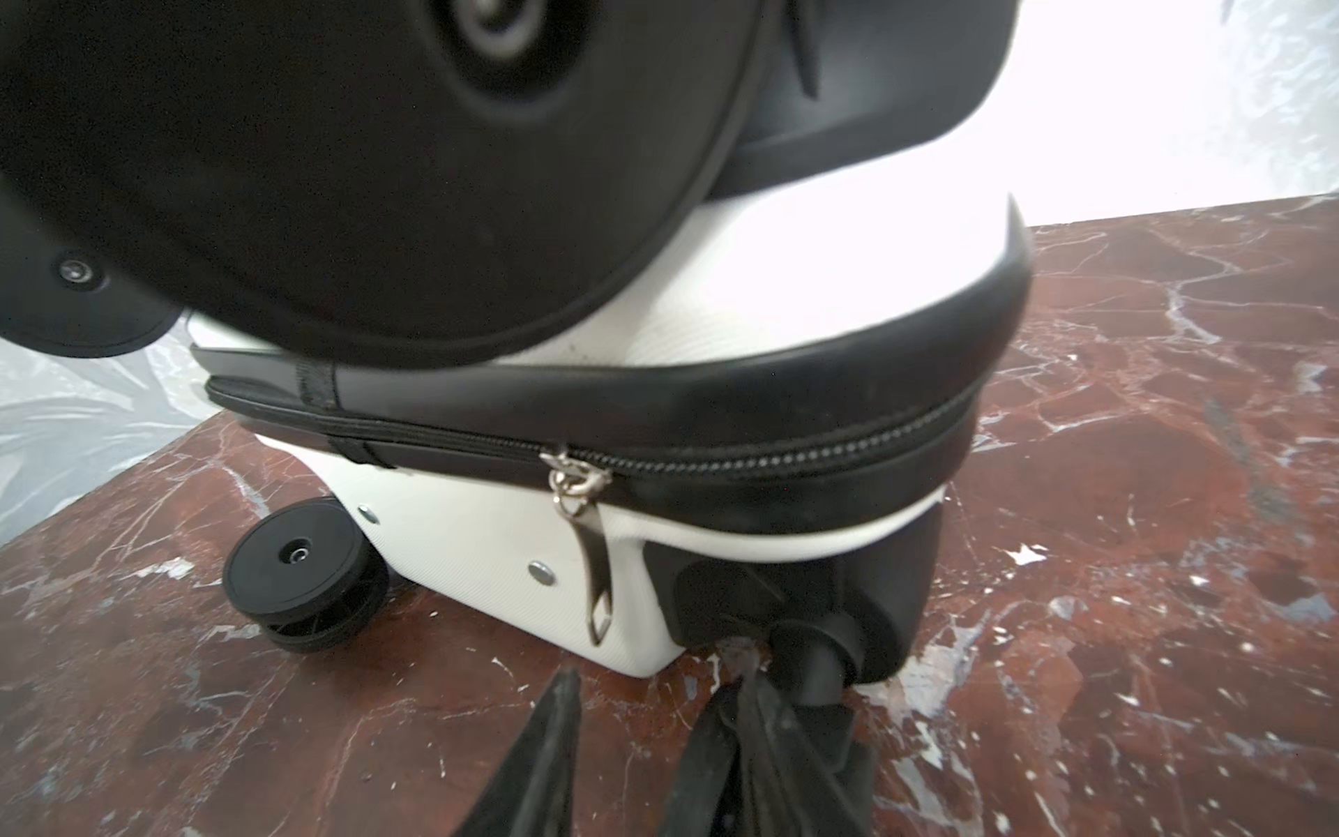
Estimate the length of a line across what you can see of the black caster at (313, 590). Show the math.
Actual size ≈ 7.7 cm
Endpoints: (261, 521), (350, 638)
Size in the image = √((350 - 261)² + (638 - 521)²) = 147 px
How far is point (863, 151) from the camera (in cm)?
6.2
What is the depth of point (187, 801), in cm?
18.8
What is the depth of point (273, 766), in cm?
19.2
